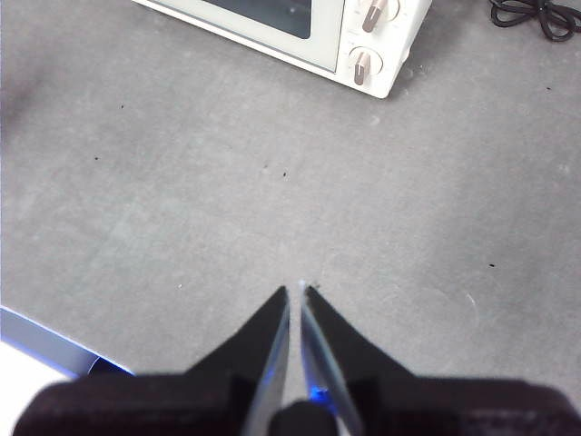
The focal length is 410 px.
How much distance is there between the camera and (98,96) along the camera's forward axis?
50.1cm

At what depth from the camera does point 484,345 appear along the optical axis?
417 mm

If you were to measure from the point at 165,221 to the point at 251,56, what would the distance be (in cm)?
23.7

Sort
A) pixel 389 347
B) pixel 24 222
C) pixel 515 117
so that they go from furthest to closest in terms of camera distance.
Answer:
1. pixel 515 117
2. pixel 24 222
3. pixel 389 347

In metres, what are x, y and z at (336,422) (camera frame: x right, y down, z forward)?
(0.007, 0.040, 0.080)

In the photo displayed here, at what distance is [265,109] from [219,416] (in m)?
0.475

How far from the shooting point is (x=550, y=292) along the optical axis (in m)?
0.435

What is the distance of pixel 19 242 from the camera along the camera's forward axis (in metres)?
0.444

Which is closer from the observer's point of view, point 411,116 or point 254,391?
point 254,391

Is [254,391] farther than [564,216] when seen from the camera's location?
No

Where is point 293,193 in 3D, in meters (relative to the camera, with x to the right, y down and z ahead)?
(-0.005, -0.027, 0.467)

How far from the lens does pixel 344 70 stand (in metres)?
0.458

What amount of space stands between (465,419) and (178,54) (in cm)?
55.3

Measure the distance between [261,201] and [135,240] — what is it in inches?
5.64

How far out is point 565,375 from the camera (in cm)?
40.9

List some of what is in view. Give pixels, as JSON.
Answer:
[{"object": "cord", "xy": [536, 14]}]

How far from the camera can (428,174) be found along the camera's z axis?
18.71 inches

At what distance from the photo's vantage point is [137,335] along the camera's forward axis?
0.417 m
